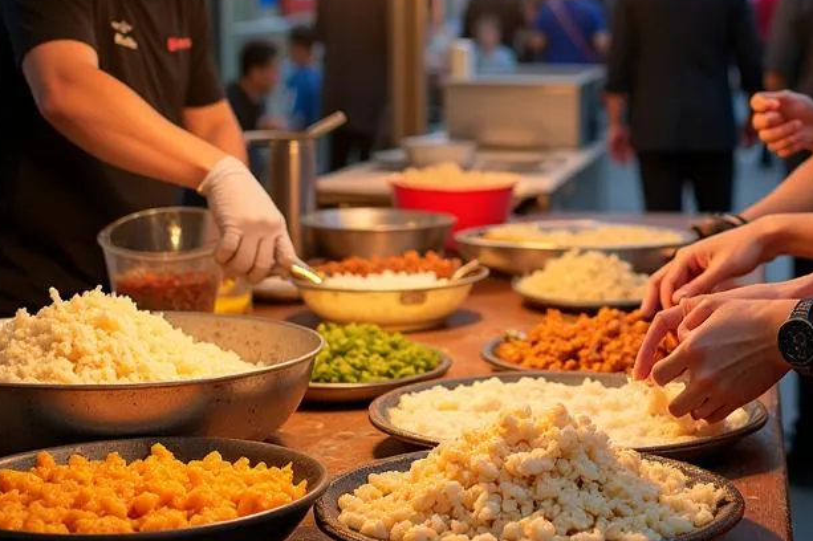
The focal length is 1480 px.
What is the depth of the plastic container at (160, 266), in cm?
328.3
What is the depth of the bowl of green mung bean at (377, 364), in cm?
322.3
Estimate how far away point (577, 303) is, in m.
4.043
